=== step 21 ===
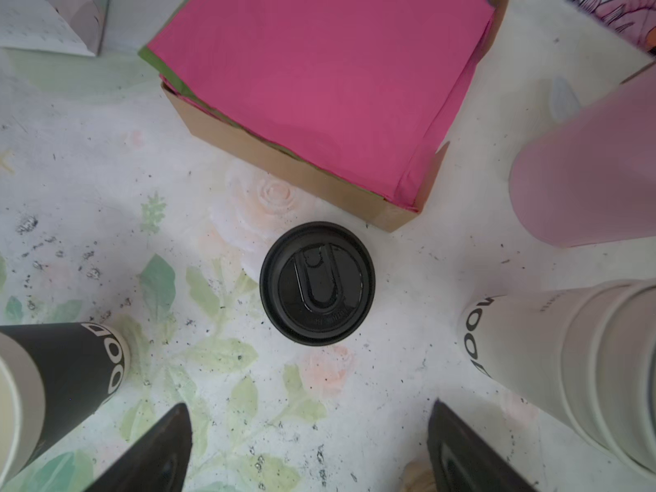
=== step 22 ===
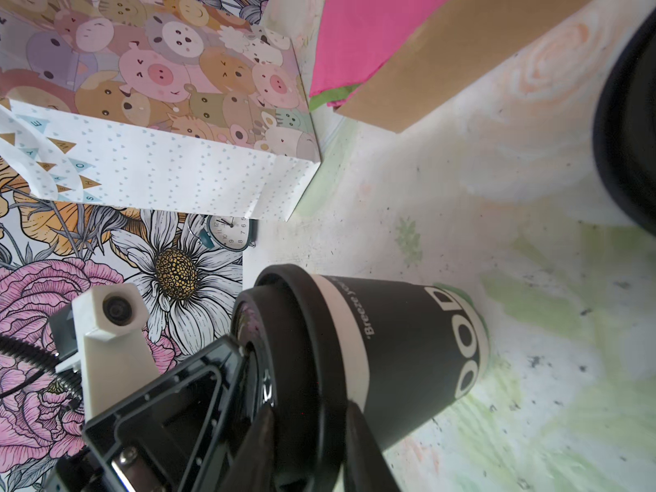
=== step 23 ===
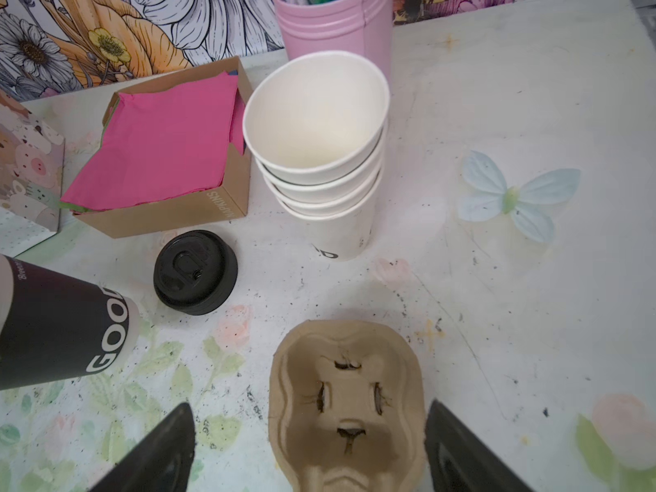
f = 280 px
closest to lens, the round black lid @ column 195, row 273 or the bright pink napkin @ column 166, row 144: the round black lid
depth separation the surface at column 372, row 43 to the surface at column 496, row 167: 0.068 m
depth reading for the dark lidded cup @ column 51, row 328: 0.160 m
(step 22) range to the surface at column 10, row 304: 0.423 m
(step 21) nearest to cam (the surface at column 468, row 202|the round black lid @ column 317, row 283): the round black lid @ column 317, row 283
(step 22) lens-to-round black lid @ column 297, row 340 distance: 0.097 m
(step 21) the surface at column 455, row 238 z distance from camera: 0.270 m
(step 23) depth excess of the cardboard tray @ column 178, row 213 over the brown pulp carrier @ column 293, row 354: 0.120 m
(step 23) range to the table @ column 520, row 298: 0.260 m
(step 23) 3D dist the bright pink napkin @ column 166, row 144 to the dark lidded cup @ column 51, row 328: 0.273 m
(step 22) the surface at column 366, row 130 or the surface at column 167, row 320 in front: the surface at column 366, row 130
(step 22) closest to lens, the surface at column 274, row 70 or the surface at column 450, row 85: the surface at column 450, row 85
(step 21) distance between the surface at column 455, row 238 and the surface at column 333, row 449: 0.208 m
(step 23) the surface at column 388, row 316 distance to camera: 0.272 m
